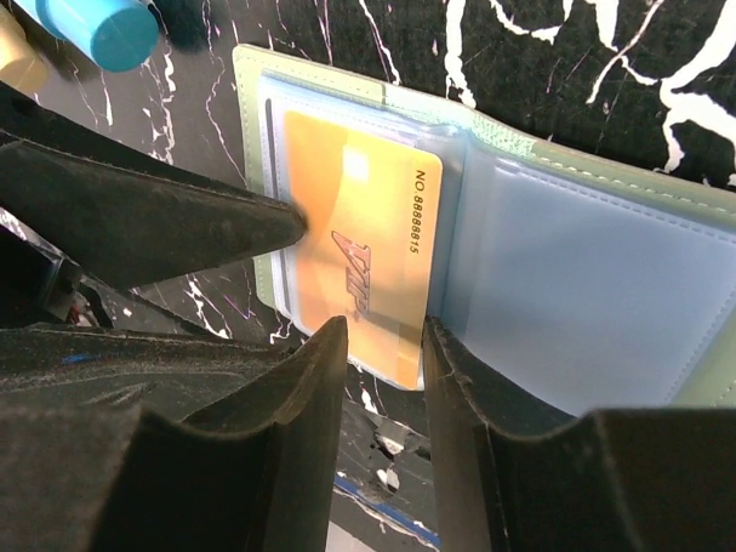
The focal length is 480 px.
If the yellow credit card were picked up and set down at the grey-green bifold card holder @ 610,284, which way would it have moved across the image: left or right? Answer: right
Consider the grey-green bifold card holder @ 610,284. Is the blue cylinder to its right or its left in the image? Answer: left
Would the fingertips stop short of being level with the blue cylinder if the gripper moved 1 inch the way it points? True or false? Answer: true
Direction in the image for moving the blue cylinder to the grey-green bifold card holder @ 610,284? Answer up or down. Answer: down
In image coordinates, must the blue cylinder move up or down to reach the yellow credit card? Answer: down
